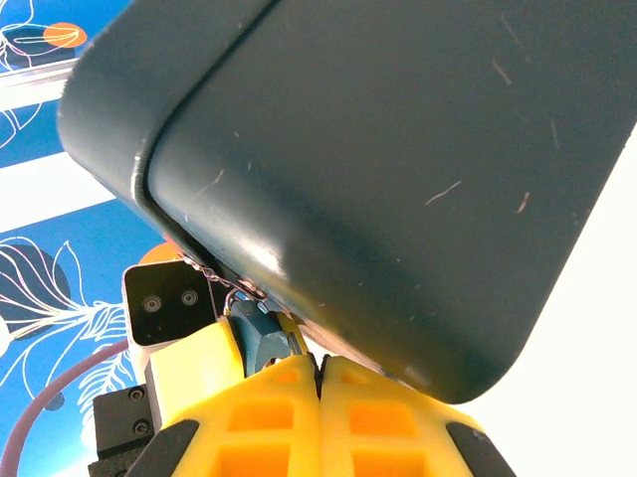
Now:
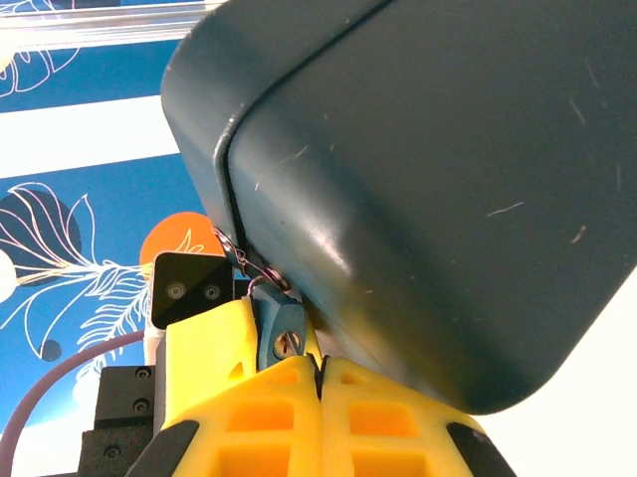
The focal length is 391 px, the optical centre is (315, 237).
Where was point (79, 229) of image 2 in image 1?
[65, 275]
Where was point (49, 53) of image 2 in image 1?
[13, 111]
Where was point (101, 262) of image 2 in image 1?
[91, 304]
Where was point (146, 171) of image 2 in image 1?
[123, 209]
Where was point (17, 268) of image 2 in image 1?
[8, 324]
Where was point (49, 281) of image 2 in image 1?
[42, 331]
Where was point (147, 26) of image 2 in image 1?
hidden
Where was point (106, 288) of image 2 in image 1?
[101, 328]
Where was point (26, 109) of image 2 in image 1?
out of view
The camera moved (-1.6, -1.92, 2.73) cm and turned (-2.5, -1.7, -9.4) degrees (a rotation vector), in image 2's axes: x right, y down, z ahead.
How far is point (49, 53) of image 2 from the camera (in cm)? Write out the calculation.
Match in image 1: (13, 111)
Lens distortion: small
Without the rotation = (13, 111) rotated by (2.5, 1.7, 9.4) degrees = (52, 48)
Parallax in y = 48 − 53 = -5 px, too small to triangulate
Estimated depth ≈ 66.0 cm
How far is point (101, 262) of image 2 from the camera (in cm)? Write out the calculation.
Match in image 1: (91, 304)
Lens distortion: small
Without the rotation = (91, 304) rotated by (2.5, 1.7, 9.4) degrees = (101, 250)
Parallax in y = 250 − 262 = -12 px
Pixels from centre = 250 − 237 = 13 px
Depth = (focal length × move down − pixels from centre × move ahead) / parallax = (391 × (-1.92) − 13 × 2.73) / (-12) = (-750.72 − 35.49) / (-12) = -786.21 / (-12) = 65.5 cm
